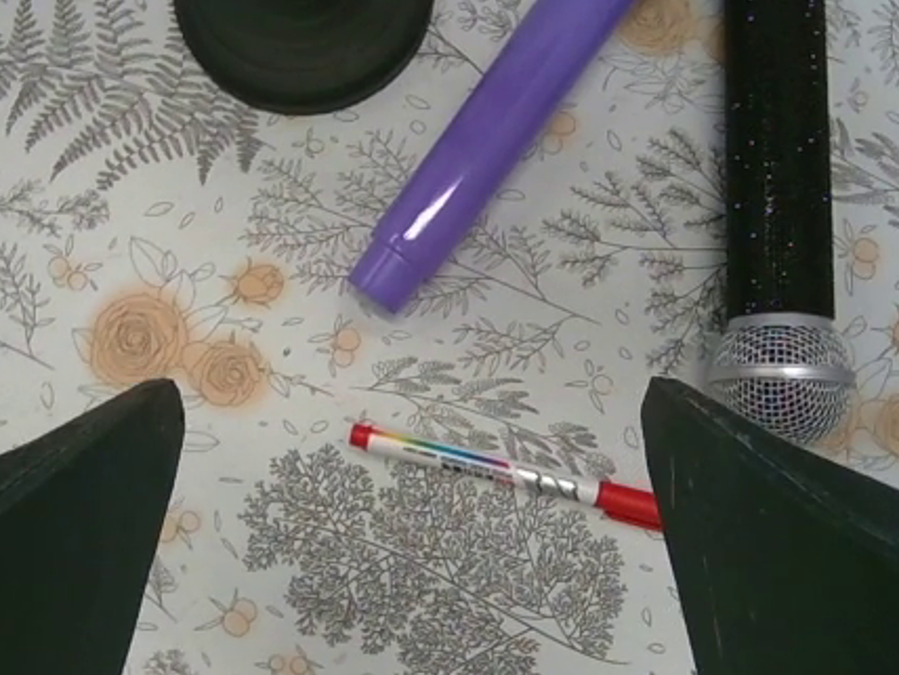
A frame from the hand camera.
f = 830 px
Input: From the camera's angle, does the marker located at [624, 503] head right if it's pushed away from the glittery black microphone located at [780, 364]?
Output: No.
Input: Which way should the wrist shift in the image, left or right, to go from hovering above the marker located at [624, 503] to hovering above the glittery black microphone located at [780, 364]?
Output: Right.
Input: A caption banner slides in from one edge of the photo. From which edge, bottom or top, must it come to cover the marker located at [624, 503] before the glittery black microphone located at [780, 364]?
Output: Bottom.
